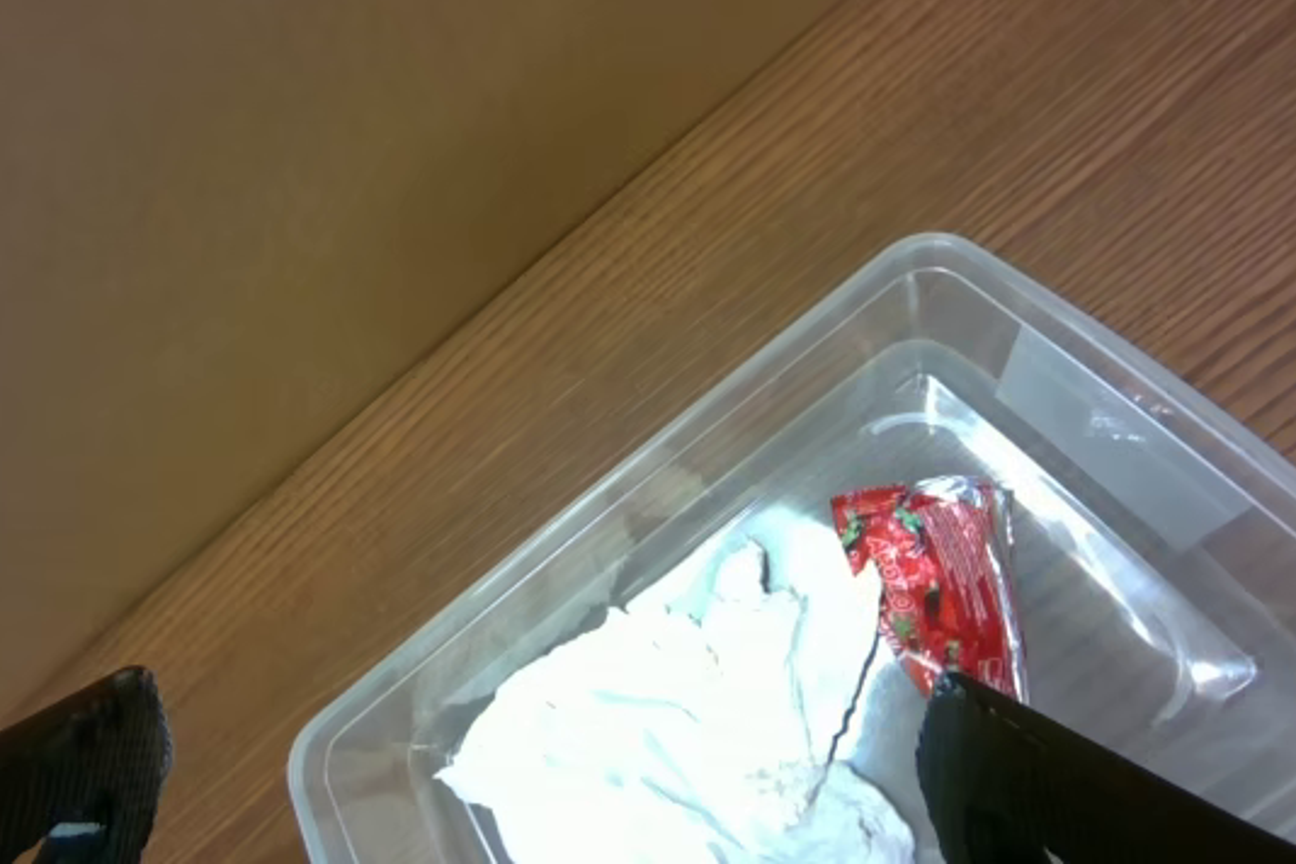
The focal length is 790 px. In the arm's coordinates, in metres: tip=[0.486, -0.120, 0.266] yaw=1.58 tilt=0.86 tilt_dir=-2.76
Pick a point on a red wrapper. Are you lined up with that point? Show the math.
Red wrapper: pixel (925, 527)
Where the gripper would land, going straight down: (787, 718)
Gap right in the image ≈ 0.059 m
Gap up in the image ≈ 0.070 m
Image right, in the arm's axes = (cos(yaw), sin(yaw)) = (cos(1.58), sin(1.58)) = (-0.009, 1.000)
Image up, in the arm's axes = (-sin(yaw), cos(yaw)) = (-1.000, -0.009)
Move = gap right × image right + gap up × image up = 0.059 × (-0.009, 1.000) + 0.070 × (-1.000, -0.009) = (-0.071, 0.058) m
New position = tip + move = (0.486, -0.120) + (-0.071, 0.058) = (0.415, -0.062) m
Length of the move = √((-0.071)² + 0.058²) = 0.092 m
Lined up (within 0.02 m)? 0.092 ≥ 0.02, so no
